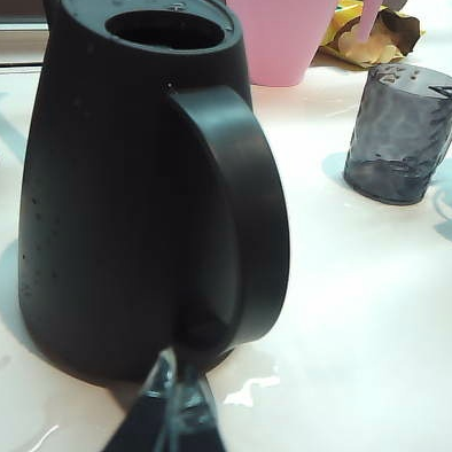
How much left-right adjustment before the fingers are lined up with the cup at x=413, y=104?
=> Measured left/right from the fingertips, the cup at x=413, y=104 sits 14.9 cm to the right.
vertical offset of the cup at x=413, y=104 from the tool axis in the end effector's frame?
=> The gripper's vertical error to the cup at x=413, y=104, expressed in its own frame, is 6.5 cm down.
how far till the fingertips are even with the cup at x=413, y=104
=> In the pointing direction, the distance still to close between the jaws and the cup at x=413, y=104 is 31.1 cm.
